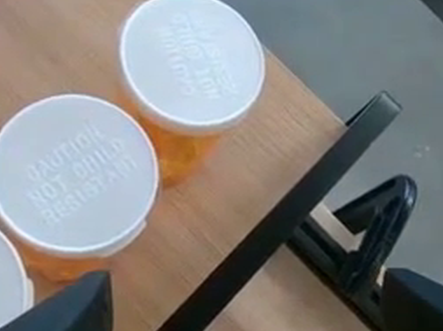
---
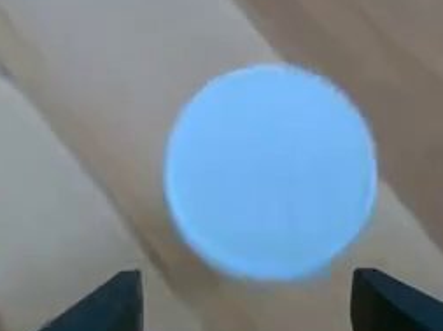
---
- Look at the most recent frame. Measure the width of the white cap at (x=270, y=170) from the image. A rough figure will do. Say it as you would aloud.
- three centimetres
